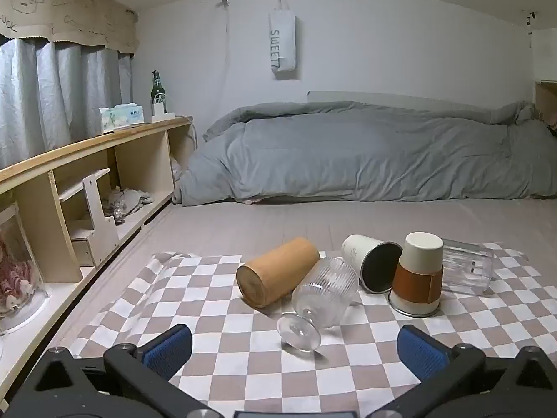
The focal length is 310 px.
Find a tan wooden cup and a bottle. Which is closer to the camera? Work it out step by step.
Tan wooden cup: pixel (277, 271), depth: about 44.8 cm
Bottle: pixel (158, 92), depth: about 124.0 cm
Depths: 44.8 < 124.0
Closer to the camera: tan wooden cup
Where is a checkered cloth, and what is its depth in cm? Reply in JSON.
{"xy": [254, 351], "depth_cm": 38.2}
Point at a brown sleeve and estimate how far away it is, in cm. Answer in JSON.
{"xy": [418, 280], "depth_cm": 40.8}
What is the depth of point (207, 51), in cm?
122.3
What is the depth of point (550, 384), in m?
0.063
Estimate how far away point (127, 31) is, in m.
1.059
